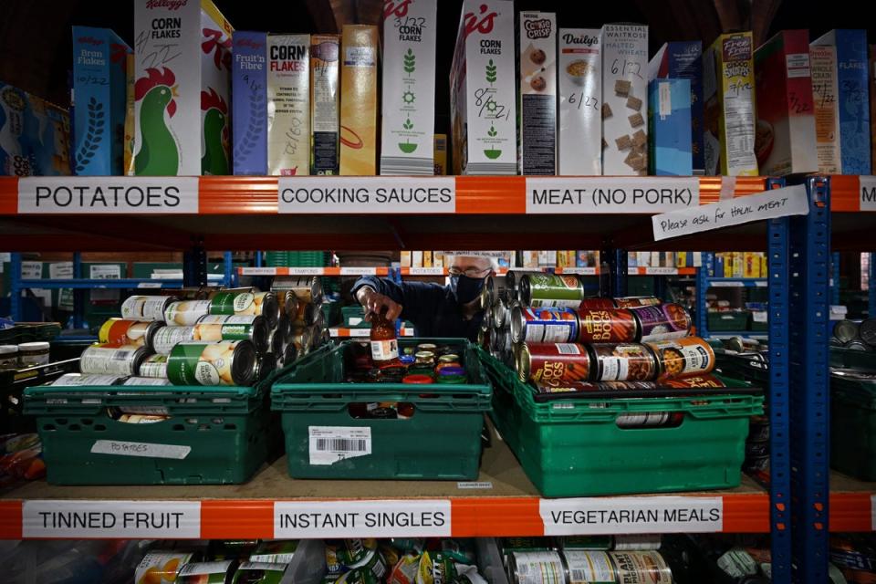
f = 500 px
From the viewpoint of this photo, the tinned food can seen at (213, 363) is 75.6 centimeters away.
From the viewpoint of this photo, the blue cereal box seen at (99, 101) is 81.3 centimeters away.
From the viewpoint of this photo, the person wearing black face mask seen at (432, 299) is 187.3 centimeters away.
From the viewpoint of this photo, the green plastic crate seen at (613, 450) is 73.5 centimeters away.
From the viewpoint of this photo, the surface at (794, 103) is 79.6 centimeters away.
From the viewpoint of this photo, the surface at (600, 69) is 82.9 centimeters away.
